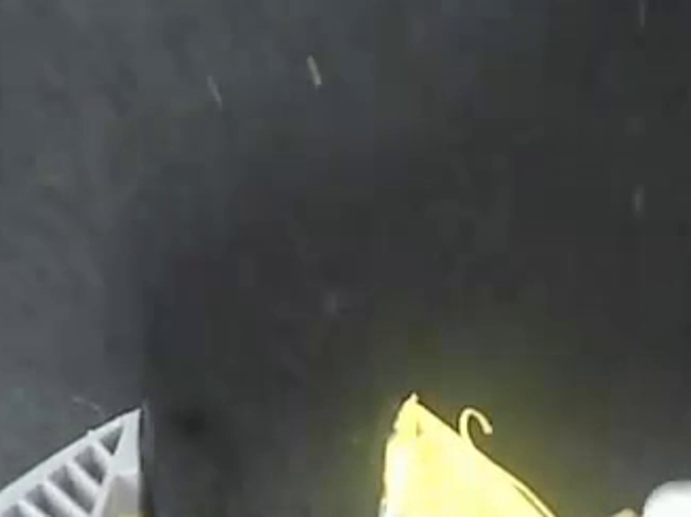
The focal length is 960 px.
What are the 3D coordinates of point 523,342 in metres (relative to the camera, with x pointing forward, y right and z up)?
(0.127, 0.023, -0.011)

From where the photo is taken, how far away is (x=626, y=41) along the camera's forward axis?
0.121m

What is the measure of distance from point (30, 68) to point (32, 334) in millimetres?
34

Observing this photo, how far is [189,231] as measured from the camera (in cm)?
12.0

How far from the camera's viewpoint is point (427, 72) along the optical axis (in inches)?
4.69

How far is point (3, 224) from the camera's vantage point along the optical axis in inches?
4.64

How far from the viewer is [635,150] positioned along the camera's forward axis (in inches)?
4.86

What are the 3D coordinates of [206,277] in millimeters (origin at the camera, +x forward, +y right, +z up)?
(122, -18, -2)

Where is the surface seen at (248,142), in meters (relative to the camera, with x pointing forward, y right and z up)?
(0.119, -0.012, 0.014)

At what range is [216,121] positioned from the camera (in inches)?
4.65

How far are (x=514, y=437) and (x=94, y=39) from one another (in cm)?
7.4

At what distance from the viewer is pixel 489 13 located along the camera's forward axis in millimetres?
118

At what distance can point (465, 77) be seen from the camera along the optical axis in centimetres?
12.0

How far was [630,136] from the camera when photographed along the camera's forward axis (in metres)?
0.123

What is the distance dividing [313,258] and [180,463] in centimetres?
3.3

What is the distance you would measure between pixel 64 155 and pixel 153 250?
16 mm

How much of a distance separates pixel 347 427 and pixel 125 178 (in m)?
0.044
